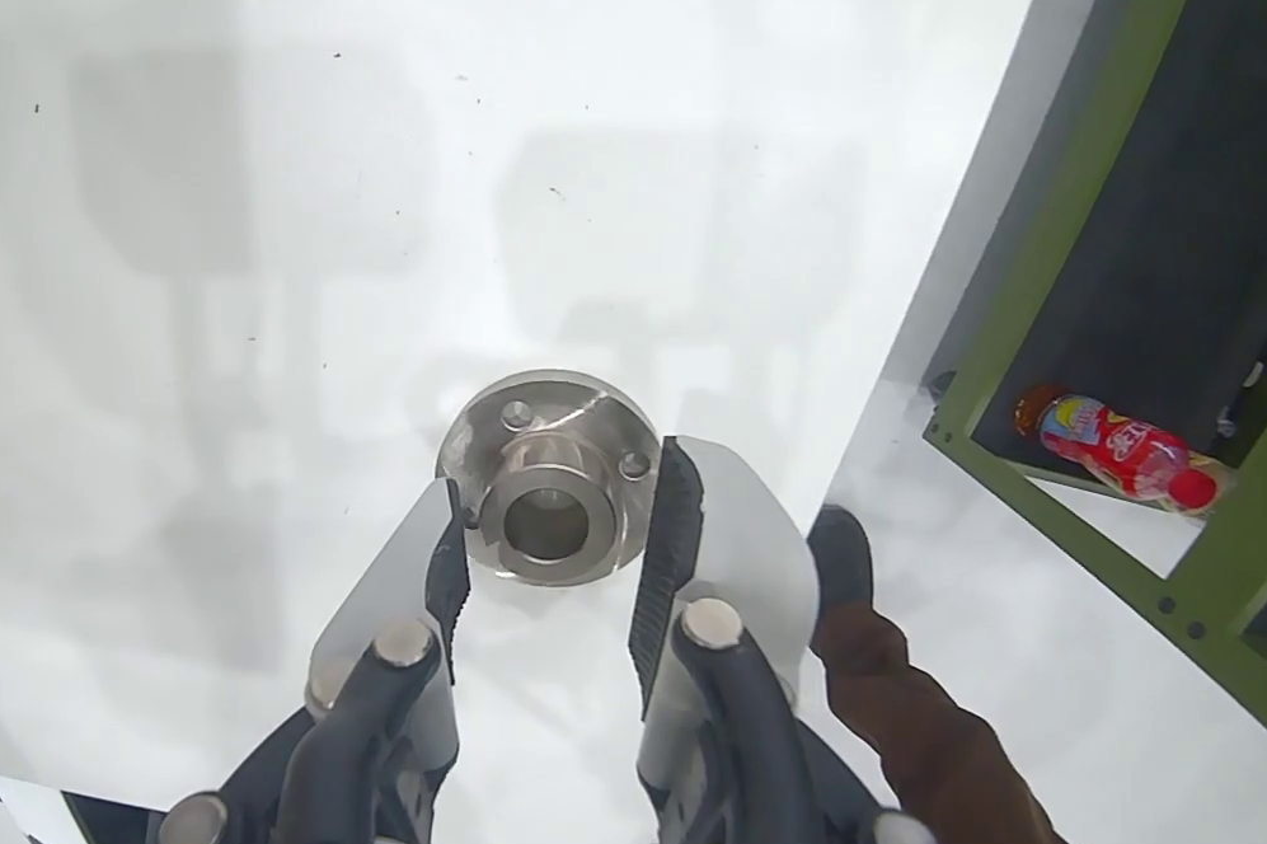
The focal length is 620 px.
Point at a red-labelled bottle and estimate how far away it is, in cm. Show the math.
Location: (1122, 442)
Opposite edges: (1104, 484), (1134, 420)
Span in pixels = sqrt((1134 - 1104)^2 + (484 - 420)^2) = 71 px
Physical span ≈ 6.4 cm
Distance = focal length * physical span / span in pixels = 620 * 6.4 / 71 = 55.9 cm
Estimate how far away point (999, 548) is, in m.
0.873
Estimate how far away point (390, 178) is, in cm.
12.4
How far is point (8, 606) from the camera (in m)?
0.182
